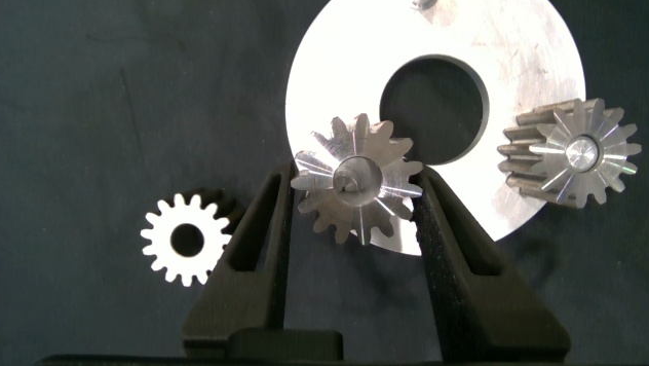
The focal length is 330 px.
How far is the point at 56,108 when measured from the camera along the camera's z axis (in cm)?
16.4

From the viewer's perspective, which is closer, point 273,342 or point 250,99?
point 273,342

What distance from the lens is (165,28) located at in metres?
0.159

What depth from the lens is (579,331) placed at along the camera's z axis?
6.77 inches

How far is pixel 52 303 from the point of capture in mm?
175

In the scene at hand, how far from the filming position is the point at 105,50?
161mm

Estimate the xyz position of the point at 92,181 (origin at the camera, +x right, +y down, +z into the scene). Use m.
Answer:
(-0.118, -0.001, 0.168)

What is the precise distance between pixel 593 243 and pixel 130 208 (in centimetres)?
23.5

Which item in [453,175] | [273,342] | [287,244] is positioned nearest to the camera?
[273,342]

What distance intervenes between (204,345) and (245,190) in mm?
107

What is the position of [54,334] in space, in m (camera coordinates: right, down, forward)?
(-0.145, 0.081, 0.177)

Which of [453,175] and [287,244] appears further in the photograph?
[453,175]

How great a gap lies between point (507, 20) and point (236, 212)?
154 mm

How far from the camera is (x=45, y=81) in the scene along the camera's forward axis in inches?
6.42

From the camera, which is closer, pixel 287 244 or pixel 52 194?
pixel 287 244

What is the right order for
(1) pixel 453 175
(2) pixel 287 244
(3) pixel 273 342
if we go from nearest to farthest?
(3) pixel 273 342 < (2) pixel 287 244 < (1) pixel 453 175

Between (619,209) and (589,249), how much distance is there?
2.4 cm

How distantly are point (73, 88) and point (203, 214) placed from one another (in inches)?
3.79

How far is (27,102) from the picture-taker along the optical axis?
164 mm

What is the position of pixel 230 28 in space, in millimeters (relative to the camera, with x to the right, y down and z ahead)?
(-45, -74, 158)

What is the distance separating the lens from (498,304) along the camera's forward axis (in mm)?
70

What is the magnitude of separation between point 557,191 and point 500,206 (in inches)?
0.98

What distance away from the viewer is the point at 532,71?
6.08 inches
